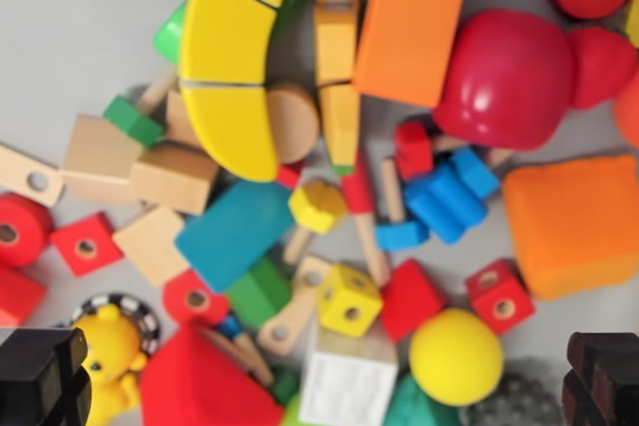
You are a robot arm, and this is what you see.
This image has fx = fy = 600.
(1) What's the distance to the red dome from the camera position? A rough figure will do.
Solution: 310 millimeters
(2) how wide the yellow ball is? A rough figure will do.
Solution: 62 millimeters
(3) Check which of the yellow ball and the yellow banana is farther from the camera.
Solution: the yellow ball
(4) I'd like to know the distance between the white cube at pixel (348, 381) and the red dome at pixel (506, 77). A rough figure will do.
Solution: 216 millimeters
